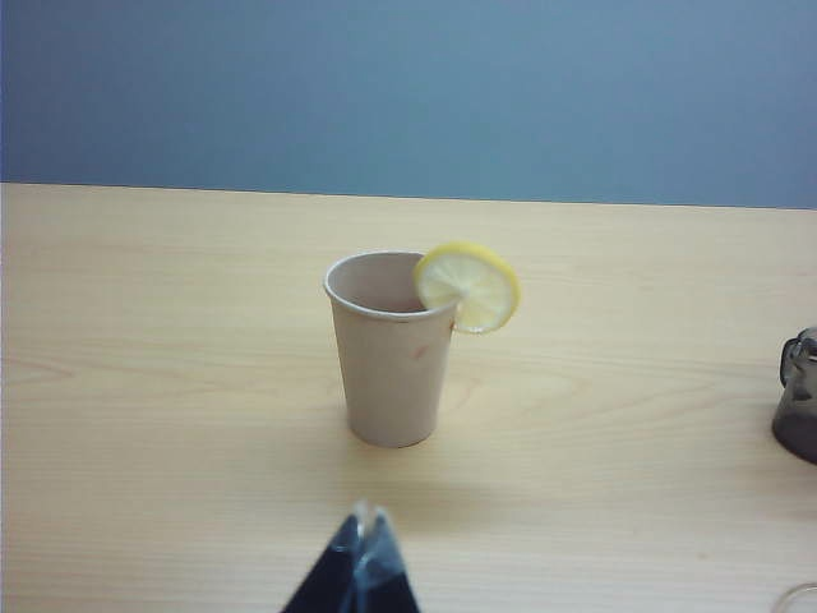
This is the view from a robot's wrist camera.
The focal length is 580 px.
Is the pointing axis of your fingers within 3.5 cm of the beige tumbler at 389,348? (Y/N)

N

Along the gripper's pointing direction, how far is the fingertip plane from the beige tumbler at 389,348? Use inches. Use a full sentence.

Moving straight along its axis, the tool tip reaches the level of the beige tumbler at 389,348 after 6.9 in.

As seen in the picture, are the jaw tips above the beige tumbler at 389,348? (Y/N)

N.

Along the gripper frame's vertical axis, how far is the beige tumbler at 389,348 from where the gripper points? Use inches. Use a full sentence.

In the end effector's frame, the vertical correction needed to align with the beige tumbler at 389,348 is 3.0 in down.

